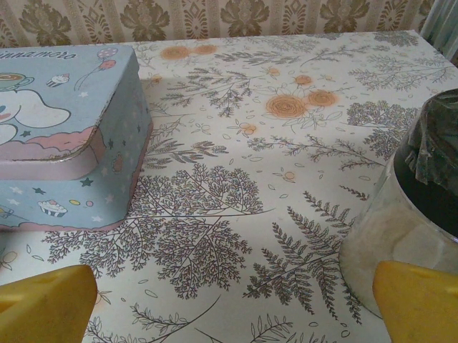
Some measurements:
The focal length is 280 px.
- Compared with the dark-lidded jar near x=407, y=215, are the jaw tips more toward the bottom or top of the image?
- Bottom
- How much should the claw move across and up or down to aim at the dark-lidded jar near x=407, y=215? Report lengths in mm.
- 68 millimeters to the right / 10 millimeters up
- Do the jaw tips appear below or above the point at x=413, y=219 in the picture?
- Below
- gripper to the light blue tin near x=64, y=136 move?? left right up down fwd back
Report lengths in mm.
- 92 millimeters to the left / 25 millimeters up / 77 millimeters forward
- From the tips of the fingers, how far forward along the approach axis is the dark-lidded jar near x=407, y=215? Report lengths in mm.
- Approx. 21 millimeters
